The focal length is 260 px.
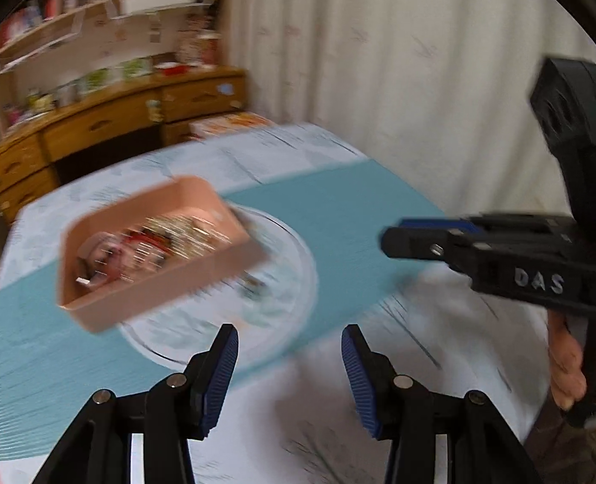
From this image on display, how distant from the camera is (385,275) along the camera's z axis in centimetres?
26.6

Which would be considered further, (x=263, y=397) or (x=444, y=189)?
(x=444, y=189)

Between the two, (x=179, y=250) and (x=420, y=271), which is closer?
(x=179, y=250)

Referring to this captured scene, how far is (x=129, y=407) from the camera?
5.8cm

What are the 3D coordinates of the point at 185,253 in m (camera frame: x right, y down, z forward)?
(-0.104, 0.009, 0.227)

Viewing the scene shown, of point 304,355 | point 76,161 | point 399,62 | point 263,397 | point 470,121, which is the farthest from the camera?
point 76,161

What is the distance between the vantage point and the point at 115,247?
0.673 feet

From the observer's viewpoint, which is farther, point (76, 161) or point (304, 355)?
point (76, 161)

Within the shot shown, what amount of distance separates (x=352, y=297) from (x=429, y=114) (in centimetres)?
37.9

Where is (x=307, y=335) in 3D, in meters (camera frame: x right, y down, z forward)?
(0.008, 0.078, 0.207)

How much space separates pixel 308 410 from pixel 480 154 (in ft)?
1.462

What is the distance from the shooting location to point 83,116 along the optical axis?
2.036 feet

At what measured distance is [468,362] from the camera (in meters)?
0.197

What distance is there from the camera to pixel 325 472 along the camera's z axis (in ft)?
0.419

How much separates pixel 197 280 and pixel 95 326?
10.6 centimetres

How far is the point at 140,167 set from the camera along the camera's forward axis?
379 millimetres

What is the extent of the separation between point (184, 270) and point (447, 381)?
24.9cm

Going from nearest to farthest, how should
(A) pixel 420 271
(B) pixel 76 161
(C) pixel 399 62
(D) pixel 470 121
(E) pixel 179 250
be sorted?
(E) pixel 179 250 → (A) pixel 420 271 → (D) pixel 470 121 → (C) pixel 399 62 → (B) pixel 76 161

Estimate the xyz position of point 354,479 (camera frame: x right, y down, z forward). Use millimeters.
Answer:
(43, 164, 124)

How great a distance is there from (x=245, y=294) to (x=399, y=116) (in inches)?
17.17

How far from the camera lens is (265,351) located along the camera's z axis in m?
0.193

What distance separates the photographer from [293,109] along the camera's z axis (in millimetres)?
796

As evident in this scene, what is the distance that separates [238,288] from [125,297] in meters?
0.103
